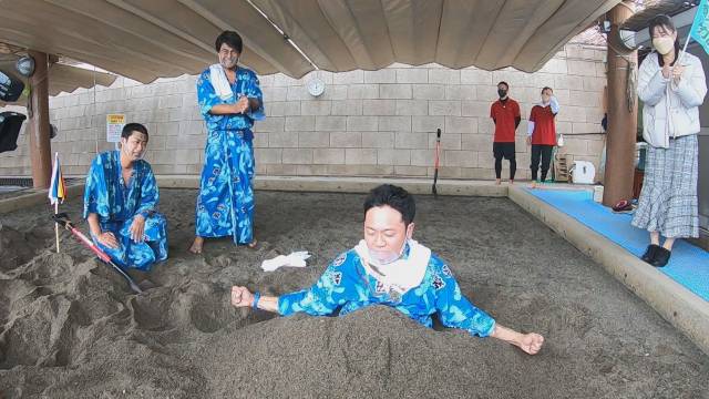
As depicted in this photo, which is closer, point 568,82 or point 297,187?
point 297,187

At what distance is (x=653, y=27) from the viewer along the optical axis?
8.19 feet

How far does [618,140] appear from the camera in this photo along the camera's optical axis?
468 centimetres

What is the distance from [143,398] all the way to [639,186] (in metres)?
5.66

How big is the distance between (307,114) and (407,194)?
293 inches

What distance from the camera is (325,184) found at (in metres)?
6.95

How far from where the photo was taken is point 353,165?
8773mm

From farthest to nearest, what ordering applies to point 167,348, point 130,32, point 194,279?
point 130,32
point 194,279
point 167,348

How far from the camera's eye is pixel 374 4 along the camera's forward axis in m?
3.86

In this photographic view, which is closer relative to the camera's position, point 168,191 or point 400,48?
point 400,48

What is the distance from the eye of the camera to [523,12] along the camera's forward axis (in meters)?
3.89

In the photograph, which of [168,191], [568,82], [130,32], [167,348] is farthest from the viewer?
[568,82]

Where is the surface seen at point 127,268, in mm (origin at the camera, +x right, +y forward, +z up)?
(-1356, 2795, -414)

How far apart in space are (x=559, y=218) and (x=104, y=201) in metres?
3.57

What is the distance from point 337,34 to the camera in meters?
4.66

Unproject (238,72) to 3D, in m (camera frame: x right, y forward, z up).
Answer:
(-0.83, 3.33, 0.91)

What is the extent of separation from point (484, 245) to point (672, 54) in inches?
70.6

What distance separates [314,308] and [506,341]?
2.49ft

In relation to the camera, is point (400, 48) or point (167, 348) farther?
point (400, 48)

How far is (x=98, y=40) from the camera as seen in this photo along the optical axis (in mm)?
4613

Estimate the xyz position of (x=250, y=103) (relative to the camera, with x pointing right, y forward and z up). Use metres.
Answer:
(-0.73, 3.30, 0.68)

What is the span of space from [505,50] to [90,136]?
30.5 feet

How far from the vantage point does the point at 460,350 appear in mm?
1588
